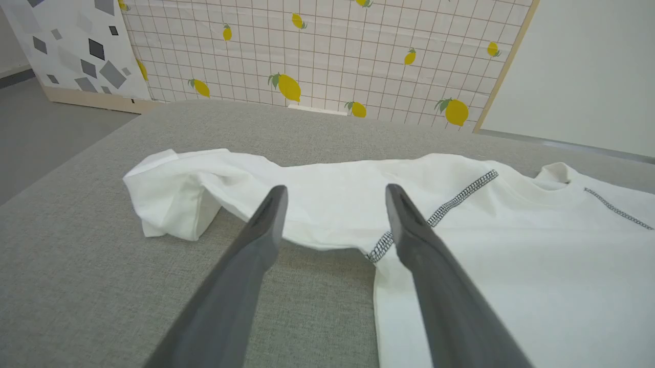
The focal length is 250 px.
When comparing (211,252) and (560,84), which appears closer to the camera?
(211,252)

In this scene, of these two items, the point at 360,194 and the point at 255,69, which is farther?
the point at 255,69

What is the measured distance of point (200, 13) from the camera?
782 millimetres

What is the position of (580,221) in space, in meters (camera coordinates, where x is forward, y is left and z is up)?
(0.229, -0.244, -0.045)

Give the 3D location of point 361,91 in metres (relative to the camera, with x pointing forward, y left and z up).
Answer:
(0.862, -0.124, 0.288)

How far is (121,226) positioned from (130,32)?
3.212 ft

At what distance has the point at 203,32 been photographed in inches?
32.12

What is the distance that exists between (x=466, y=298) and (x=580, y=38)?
3.994ft

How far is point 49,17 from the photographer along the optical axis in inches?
33.22

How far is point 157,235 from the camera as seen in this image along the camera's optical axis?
0.20m

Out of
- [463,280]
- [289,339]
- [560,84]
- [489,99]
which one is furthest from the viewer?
[560,84]

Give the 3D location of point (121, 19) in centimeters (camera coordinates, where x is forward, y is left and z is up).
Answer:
(82.0, 69.1, 52.8)

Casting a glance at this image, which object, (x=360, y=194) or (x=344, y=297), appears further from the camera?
(x=360, y=194)

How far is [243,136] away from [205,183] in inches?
5.85

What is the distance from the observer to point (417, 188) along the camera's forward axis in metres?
0.25

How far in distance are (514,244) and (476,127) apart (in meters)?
0.81

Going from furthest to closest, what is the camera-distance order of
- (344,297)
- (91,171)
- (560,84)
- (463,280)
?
(560,84), (91,171), (344,297), (463,280)

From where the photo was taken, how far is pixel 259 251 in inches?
3.13

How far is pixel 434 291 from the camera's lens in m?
0.07

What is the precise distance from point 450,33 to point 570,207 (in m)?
0.66

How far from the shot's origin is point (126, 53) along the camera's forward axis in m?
0.90

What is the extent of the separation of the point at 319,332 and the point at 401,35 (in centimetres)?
81.4

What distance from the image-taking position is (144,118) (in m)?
0.38
